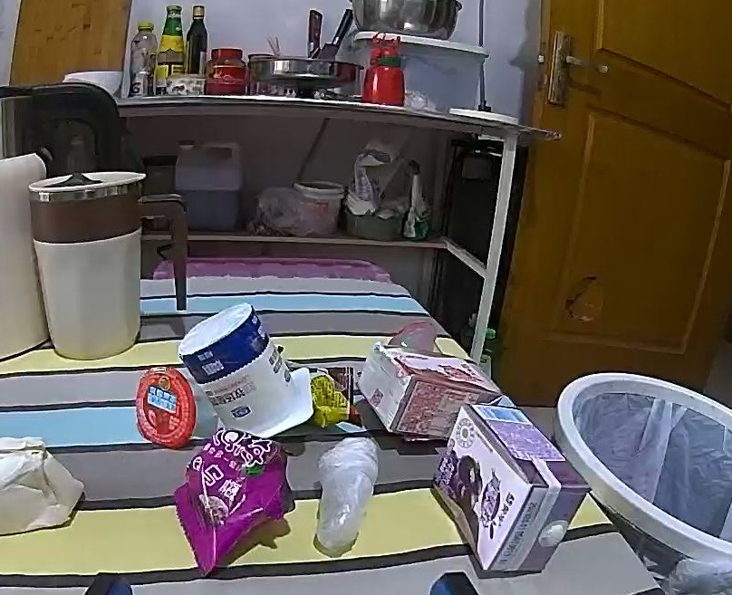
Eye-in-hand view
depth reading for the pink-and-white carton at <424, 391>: 12in
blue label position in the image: <227, 350>
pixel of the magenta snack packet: <234, 500>
